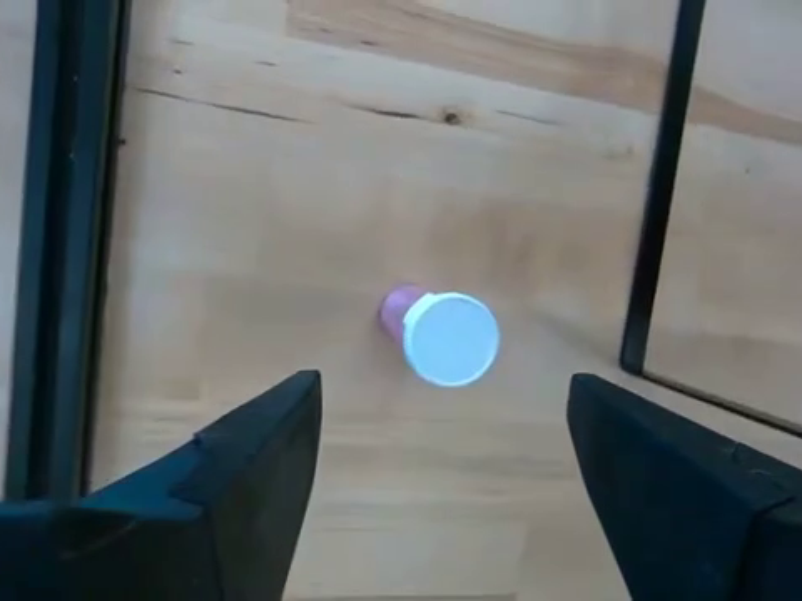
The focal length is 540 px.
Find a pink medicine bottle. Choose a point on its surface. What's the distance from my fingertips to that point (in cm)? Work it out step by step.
Where the fingertips would meet: at (456, 399), depth ≈ 11.0 cm
Pink medicine bottle: at (443, 339), depth ≈ 15.2 cm
Forward = object depth - fingertip depth = 15.2 - 11.0 = 4.2 cm
Right of the fingertips ≈ 0.0 cm
Down from the fingertips ≈ -0.9 cm
Total distance = √(forward² + right² + down²) = √(4.2² + 0.0² + (-0.9)²) = 4.3 cm
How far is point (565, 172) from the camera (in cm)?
22.2
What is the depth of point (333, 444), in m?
0.214
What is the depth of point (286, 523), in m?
0.083
